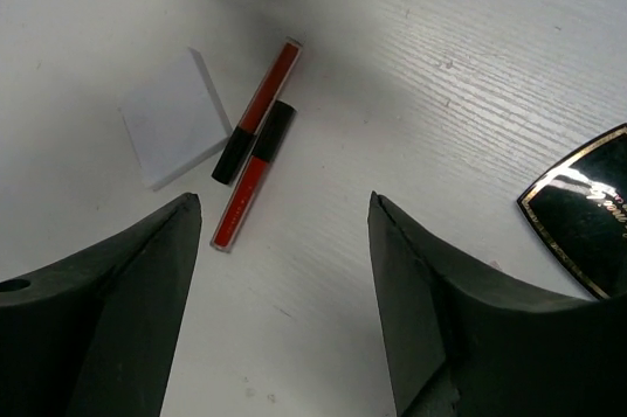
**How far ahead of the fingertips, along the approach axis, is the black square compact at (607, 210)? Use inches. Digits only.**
1.2

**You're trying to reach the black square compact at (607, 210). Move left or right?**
right

